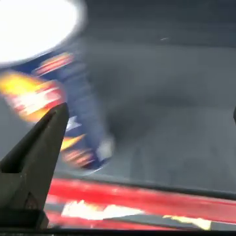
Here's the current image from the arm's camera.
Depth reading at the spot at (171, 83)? 15.0 inches.
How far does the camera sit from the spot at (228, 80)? 14.8 inches.
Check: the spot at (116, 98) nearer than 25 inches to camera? Yes.
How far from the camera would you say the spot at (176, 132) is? 12.8 inches.
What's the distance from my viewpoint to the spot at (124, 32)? 16.7 inches.
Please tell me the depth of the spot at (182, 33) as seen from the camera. 15.9 inches.
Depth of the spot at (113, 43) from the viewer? 17.4 inches.
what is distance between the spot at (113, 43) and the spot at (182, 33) 5.4 inches.
